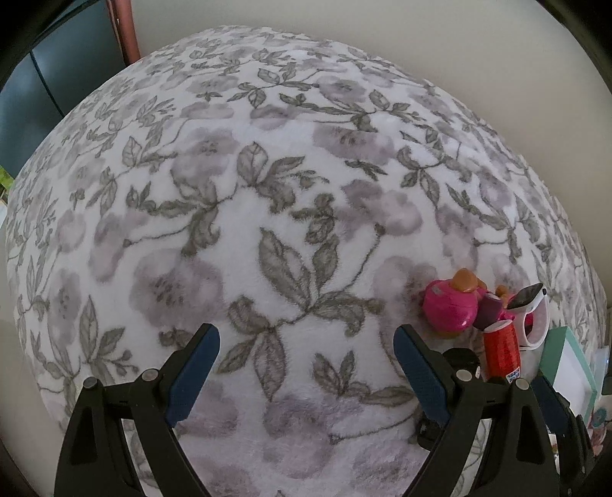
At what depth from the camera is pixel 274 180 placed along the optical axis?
17.1 cm

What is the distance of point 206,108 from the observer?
203mm

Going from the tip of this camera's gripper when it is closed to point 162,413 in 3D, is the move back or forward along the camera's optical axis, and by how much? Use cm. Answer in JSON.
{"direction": "back", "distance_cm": 7.9}

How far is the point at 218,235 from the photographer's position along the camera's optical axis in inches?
6.06

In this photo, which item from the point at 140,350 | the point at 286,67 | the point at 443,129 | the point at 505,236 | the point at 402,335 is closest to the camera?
the point at 402,335

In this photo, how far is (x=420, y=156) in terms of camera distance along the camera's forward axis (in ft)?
0.625

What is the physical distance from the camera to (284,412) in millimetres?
121

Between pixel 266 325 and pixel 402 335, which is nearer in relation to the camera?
pixel 402 335

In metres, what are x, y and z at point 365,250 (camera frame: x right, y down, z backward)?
(0.042, -0.009, -0.159)

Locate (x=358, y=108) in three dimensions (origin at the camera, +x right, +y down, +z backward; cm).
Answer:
(6.0, -17.2, -21.6)

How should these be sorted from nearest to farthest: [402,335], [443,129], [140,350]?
[402,335], [140,350], [443,129]

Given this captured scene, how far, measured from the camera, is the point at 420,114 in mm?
228

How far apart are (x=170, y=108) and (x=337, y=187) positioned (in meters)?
0.229

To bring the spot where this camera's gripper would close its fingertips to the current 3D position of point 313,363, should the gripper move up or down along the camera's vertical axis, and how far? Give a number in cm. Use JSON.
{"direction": "down", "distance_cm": 2.6}

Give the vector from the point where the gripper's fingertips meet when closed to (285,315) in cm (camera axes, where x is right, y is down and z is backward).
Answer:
(-1.2, -0.3, -1.0)

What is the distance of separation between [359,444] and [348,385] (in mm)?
45

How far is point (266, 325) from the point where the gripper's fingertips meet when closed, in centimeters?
2.4

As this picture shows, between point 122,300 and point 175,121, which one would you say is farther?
point 175,121

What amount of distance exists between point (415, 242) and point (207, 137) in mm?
204

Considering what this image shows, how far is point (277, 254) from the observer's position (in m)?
0.153

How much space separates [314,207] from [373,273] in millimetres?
63

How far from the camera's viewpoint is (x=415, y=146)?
0.191 metres

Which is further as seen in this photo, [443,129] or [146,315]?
[443,129]

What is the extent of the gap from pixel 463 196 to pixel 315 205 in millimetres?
150

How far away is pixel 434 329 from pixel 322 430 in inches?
4.02

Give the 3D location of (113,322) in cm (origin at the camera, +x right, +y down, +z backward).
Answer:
(-14.1, 4.4, -12.6)

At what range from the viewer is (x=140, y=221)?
0.153 metres
